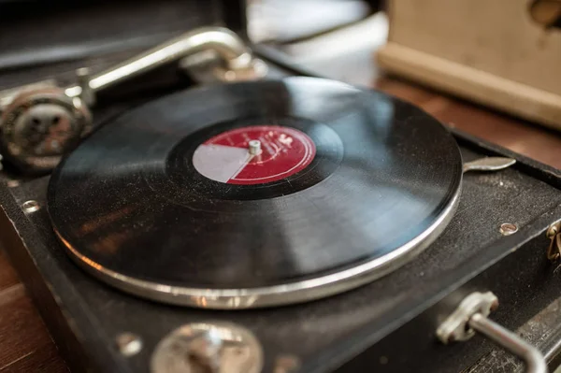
Question: What's the z-distance of the red record label seen at (254, 154) from the camera?
Answer: 541 mm.

Question: Ranking the metal platter rim seen at (273, 292) and the vinyl record seen at (255, 193) by distance from the camera, which comes out farther?
Answer: The vinyl record.

Question: Range to the point at (551, 82)?
Answer: 656 mm.

